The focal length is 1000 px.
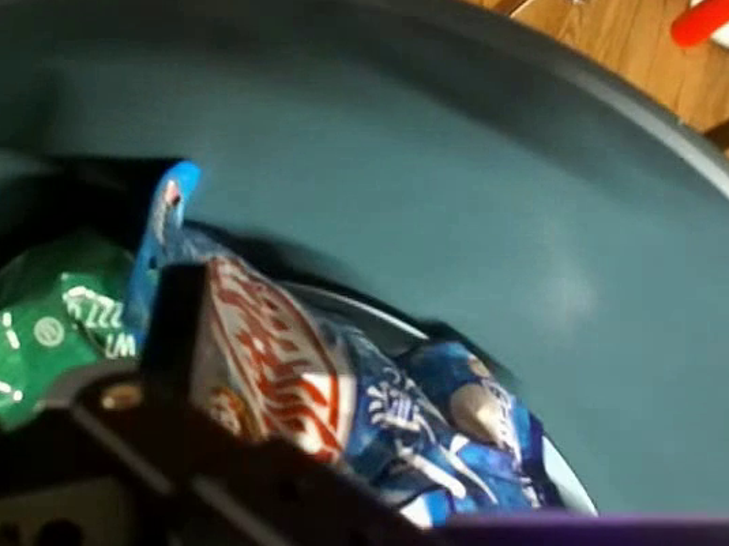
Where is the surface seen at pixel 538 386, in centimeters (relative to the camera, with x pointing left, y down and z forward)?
(-4.4, 2.9, 26.3)

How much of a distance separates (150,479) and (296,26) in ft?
0.366

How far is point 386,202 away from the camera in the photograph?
0.774 ft

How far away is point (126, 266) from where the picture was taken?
8.55 inches

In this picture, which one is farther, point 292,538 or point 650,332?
point 650,332

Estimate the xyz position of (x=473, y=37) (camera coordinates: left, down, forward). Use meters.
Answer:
(-0.021, -0.046, 0.192)

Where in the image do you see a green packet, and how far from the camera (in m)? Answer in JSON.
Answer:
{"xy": [7, 338], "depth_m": 0.202}

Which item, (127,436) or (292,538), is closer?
(292,538)

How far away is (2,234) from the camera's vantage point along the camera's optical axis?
0.710 feet

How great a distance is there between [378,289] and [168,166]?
65 millimetres

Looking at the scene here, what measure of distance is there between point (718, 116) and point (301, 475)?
5.234ft

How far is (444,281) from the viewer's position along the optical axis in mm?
252

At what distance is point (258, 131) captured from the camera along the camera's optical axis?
0.705ft

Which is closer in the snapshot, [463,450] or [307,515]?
[307,515]

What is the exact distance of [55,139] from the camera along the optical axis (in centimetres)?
20.1

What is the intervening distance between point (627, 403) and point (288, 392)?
0.097m

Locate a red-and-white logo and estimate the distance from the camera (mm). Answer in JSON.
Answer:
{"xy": [281, 347], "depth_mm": 204}

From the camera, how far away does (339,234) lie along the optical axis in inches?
9.62

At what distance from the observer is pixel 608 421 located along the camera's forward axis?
259 millimetres
